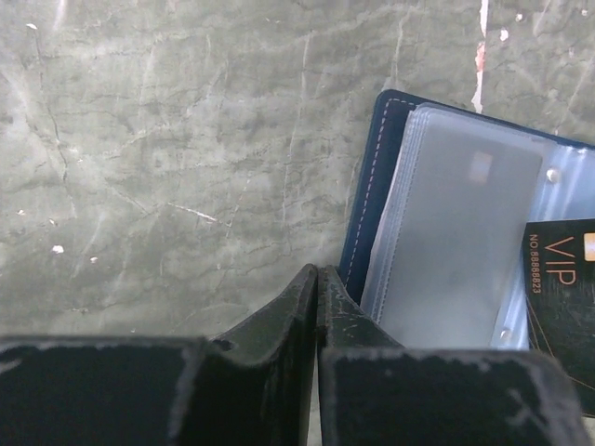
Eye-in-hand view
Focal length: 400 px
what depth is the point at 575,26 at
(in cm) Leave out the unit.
14.7
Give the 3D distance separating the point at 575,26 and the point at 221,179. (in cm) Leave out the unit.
14.8
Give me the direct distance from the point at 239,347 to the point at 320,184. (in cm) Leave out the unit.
8.2
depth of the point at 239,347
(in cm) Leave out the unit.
7.6
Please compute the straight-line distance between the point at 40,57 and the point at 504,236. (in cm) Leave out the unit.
17.5
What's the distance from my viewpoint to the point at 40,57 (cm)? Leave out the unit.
12.8
